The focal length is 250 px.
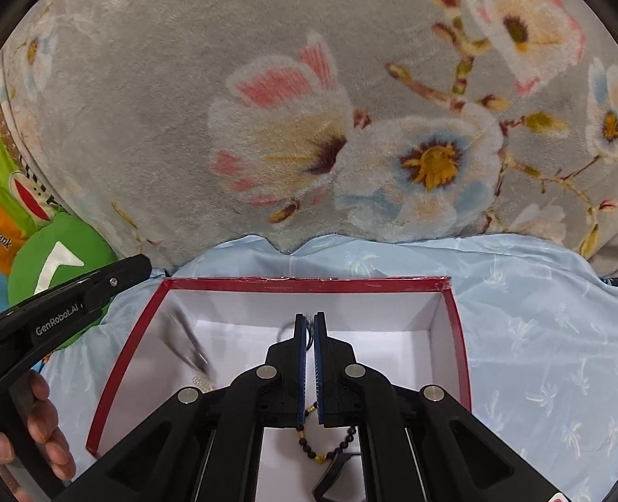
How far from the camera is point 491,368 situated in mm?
206

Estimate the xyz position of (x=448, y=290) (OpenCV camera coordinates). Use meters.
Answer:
(0.120, 0.033, 0.192)

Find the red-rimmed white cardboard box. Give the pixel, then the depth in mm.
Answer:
(308, 283), 235 mm

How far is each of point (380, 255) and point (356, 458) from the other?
0.738ft

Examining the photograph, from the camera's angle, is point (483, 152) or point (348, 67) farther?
point (483, 152)

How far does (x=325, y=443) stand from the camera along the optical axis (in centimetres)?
18.8

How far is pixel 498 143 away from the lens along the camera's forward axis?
20.5 centimetres

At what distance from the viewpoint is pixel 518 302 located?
9.07 inches

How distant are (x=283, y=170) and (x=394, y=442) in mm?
277

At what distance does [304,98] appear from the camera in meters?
0.21

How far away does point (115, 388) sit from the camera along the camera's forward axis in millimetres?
184

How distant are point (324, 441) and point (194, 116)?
35.7cm

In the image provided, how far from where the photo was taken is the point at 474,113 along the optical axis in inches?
7.37

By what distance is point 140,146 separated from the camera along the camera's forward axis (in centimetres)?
25.7

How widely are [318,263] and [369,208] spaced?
9.7 cm

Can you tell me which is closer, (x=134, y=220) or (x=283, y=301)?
(x=283, y=301)

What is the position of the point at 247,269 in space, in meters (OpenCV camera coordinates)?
(-0.083, 0.024, 0.331)
